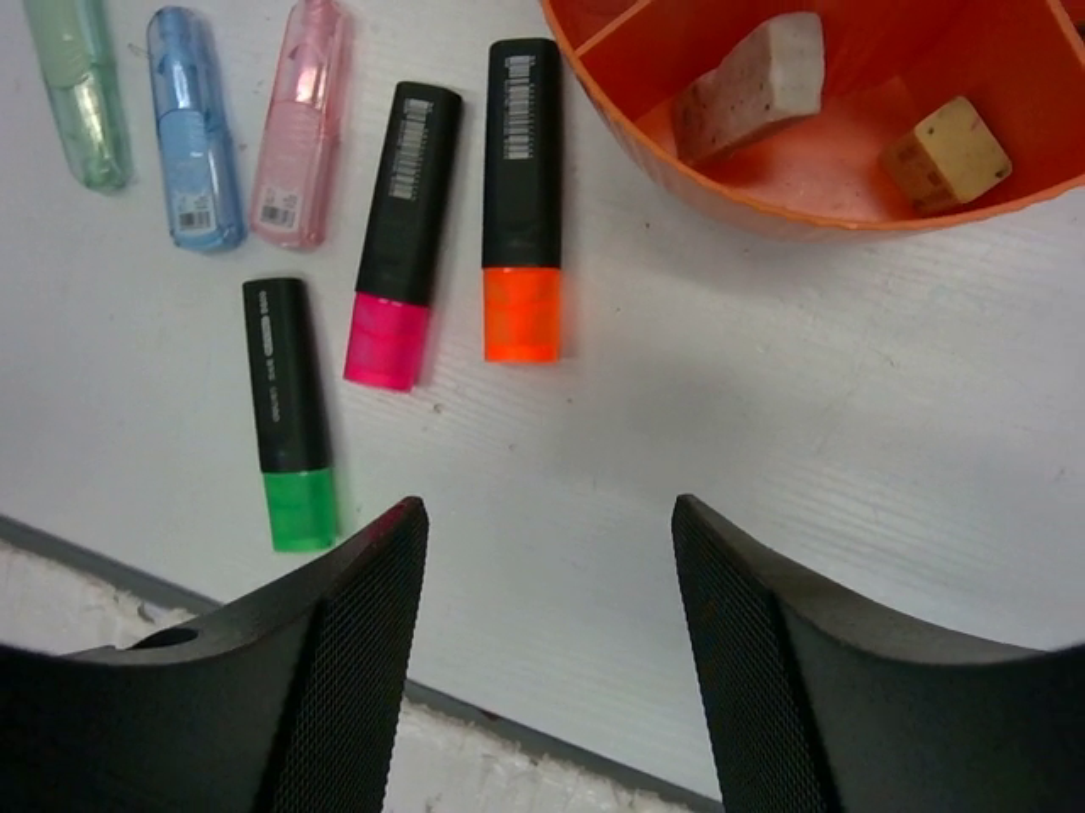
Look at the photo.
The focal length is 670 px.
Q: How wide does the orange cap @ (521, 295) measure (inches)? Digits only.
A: 1.0
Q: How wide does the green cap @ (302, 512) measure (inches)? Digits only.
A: 1.0
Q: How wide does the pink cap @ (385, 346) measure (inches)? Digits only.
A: 1.0
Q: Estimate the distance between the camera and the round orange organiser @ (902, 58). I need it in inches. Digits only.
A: 6.3
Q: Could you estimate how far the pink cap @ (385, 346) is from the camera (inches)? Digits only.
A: 9.3
